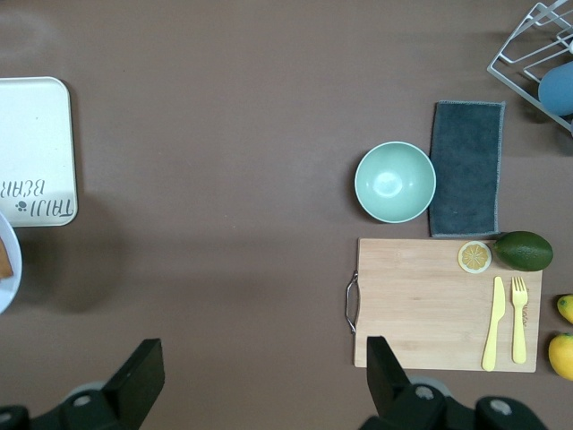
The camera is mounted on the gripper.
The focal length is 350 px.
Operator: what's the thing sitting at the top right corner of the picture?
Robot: it's a white wire rack with something blue in it.
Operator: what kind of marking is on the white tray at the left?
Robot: dark lettering and a paw print
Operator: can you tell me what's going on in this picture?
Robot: a brown tabletop seen from above holds a wooden cutting board with yellow cutlery and a lemon half, plus an avocado, a mint green bowl, a dark blue cloth, a white tray and a few other kitchen things, with black gripper parts at the bottom.
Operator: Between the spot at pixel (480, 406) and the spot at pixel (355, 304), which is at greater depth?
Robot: Comparing how far the spot at pixel (480, 406) and the spot at pixel (355, 304) are from the camera, the farther is the spot at pixel (355, 304).
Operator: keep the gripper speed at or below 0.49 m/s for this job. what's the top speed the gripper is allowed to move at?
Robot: the gripper can go up to 0.49 m/s.
